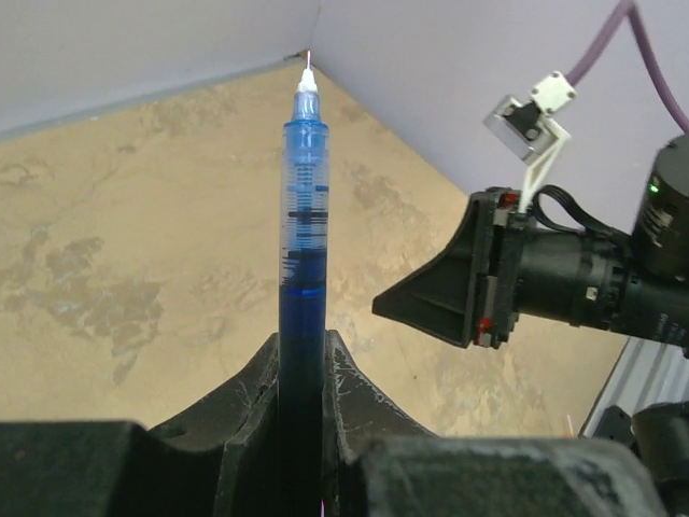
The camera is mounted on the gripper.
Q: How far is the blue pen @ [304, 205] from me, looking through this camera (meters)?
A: About 0.089m.
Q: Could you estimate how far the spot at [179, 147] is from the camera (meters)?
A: Approximately 0.618m.
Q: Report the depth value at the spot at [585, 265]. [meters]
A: Somewhere near 0.262m.
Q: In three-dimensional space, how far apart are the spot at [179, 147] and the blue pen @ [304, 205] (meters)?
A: Best guess: 0.587m.
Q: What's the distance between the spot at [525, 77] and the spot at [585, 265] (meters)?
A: Close to 0.486m.
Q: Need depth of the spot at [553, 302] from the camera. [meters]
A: Somewhere near 0.272m.
